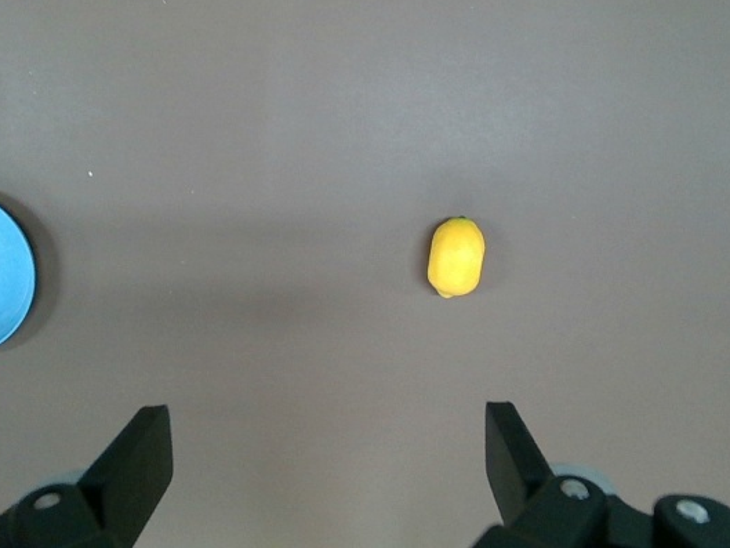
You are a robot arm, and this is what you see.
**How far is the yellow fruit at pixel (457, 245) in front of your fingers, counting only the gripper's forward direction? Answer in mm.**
About 405 mm, forward only.

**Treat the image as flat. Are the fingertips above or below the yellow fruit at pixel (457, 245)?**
The fingertips appear below the yellow fruit at pixel (457, 245) in the image.

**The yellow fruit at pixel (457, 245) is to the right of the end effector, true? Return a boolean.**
True

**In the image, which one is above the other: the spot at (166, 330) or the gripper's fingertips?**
In the image, the spot at (166, 330) is above the gripper's fingertips.

